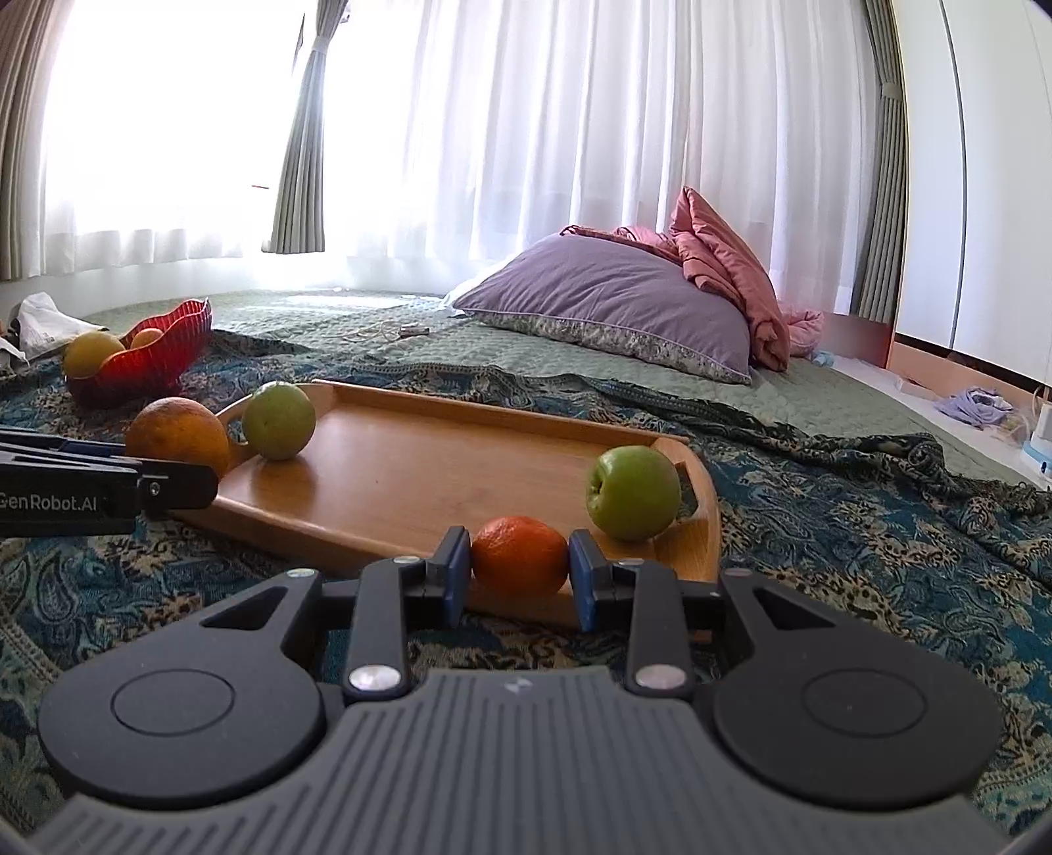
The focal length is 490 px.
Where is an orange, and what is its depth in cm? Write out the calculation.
Location: (520, 556)
Opposite edges: (520, 516), (520, 596)
Size in pixels = 596 - 516 = 80 px
True size ≈ 2.2 cm
Distance from the camera = focal length × true size / size in pixels = 490 × 2.2 / 80 = 13.5 cm
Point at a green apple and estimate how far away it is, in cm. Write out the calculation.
Location: (633, 485)
Opposite edges: (586, 493), (680, 493)
Size in pixels = 680 - 586 = 94 px
True size ≈ 5.6 cm
Distance from the camera = focal length × true size / size in pixels = 490 × 5.6 / 94 = 29.2 cm
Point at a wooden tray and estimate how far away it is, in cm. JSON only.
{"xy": [392, 467], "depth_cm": 35.8}
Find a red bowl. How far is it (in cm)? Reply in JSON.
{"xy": [144, 372], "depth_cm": 40.4}
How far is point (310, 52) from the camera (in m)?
1.353
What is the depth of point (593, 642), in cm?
21.4
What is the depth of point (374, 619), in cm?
7.2
